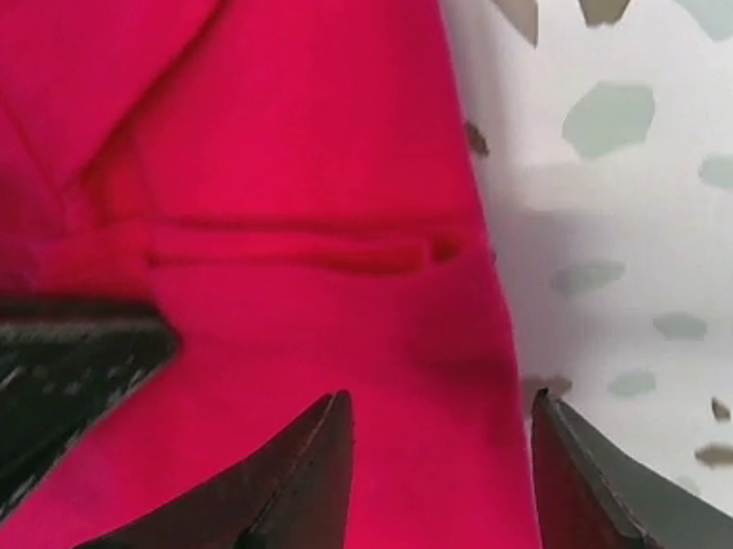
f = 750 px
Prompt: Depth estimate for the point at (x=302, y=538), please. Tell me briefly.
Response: The point at (x=302, y=538) appears at a camera distance of 9.7 centimeters.

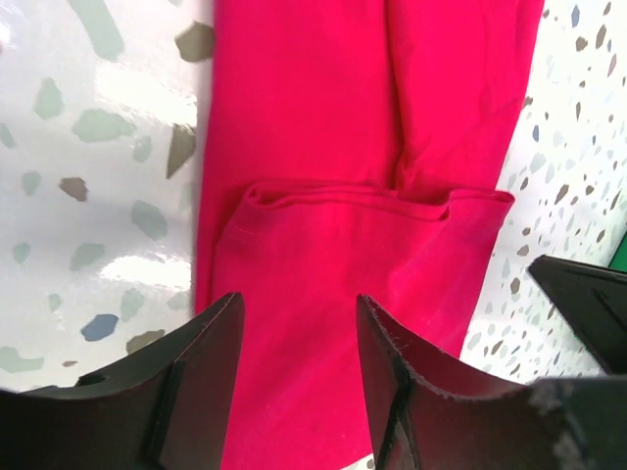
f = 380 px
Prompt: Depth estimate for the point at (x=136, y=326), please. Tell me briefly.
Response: The point at (x=136, y=326) appears at a camera distance of 18.5 centimeters.

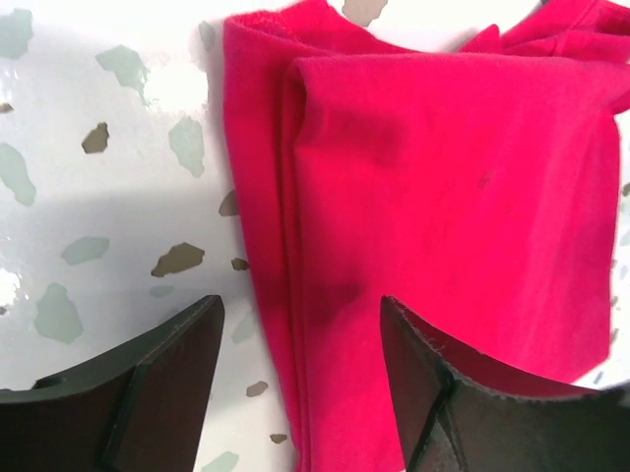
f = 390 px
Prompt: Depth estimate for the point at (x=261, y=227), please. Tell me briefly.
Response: The point at (x=261, y=227) appears at a camera distance of 14.1 centimeters.

